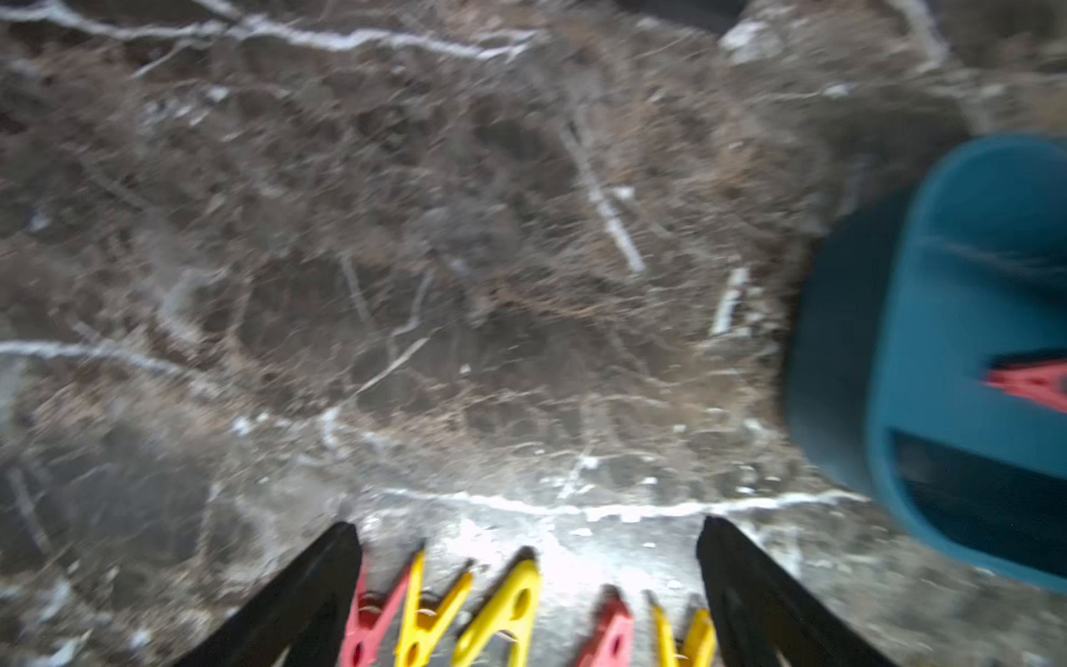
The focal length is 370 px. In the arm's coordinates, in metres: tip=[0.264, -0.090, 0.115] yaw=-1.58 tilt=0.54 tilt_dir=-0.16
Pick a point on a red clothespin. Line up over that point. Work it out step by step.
Red clothespin: pixel (368, 617)
Spot straight below the gripper: (507, 440)
Error right in the image ≈ -0.067 m
Error up in the image ≈ -0.078 m
Image right, in the arm's axes = (cos(yaw), sin(yaw)) = (cos(-1.58), sin(-1.58)) = (-0.009, -1.000)
Image up, in the arm's axes = (-sin(yaw), cos(yaw)) = (1.000, -0.009)
Move = error right × image right + error up × image up = -0.067 × (-0.009, -1.000) + (-0.078) × (1.000, -0.009) = (-0.077, 0.068) m
Target = tip + move = (0.264, -0.090) + (-0.077, 0.068) = (0.187, -0.022) m
Length of the move = √((-0.077)² + 0.068²) = 0.103 m
Lined up to begin with (within 0.02 m)? 0.103 ≥ 0.02, so no
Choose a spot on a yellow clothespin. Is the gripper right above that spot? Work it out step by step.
Yellow clothespin: pixel (509, 612)
Spot straight below the gripper: (507, 440)
Error right in the image ≈ 0.001 m
Error up in the image ≈ -0.075 m
Image right, in the arm's axes = (cos(yaw), sin(yaw)) = (cos(-1.58), sin(-1.58)) = (-0.009, -1.000)
Image up, in the arm's axes = (-sin(yaw), cos(yaw)) = (1.000, -0.009)
Move = error right × image right + error up × image up = 0.001 × (-0.009, -1.000) + (-0.075) × (1.000, -0.009) = (-0.075, 0.000) m
Target = tip + move = (0.264, -0.090) + (-0.075, 0.000) = (0.189, -0.090) m
Length of the move = √((-0.075)² + 0.000²) = 0.075 m
Lined up (within 0.02 m)? 0.075 ≥ 0.02, so no
